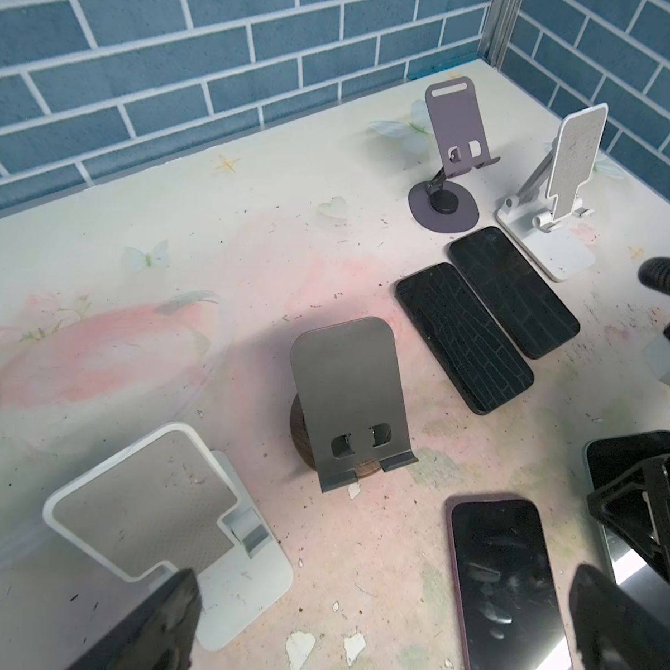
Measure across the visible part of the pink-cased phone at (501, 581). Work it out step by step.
Actual size ≈ 7.2 cm
Endpoints: (455, 588), (552, 575)
Size in pixels = √((552 - 455)² + (588 - 575)²) = 98 px
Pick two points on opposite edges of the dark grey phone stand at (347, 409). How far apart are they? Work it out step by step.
Actual size ≈ 10.6 cm
Endpoints: (331, 325), (360, 478)
Size in pixels = √((360 - 331)² + (478 - 325)²) = 156 px
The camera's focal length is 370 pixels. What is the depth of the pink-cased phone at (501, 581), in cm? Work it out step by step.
Distance from the camera = focal length · actual size / size in pixels = 370 · 7.2 / 98 = 27.2 cm
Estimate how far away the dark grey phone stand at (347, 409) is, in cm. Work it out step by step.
Distance from the camera = focal length · actual size / size in pixels = 370 · 10.6 / 156 = 25.1 cm
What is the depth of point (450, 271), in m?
0.385
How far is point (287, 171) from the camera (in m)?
0.430
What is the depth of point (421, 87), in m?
0.543
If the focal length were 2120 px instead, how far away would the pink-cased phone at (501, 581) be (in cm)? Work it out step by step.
Distance from the camera = focal length · actual size / size in pixels = 2120 · 7.2 / 98 = 155.8 cm
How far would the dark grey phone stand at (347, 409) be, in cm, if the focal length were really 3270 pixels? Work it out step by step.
Distance from the camera = focal length · actual size / size in pixels = 3270 · 10.6 / 156 = 222.2 cm
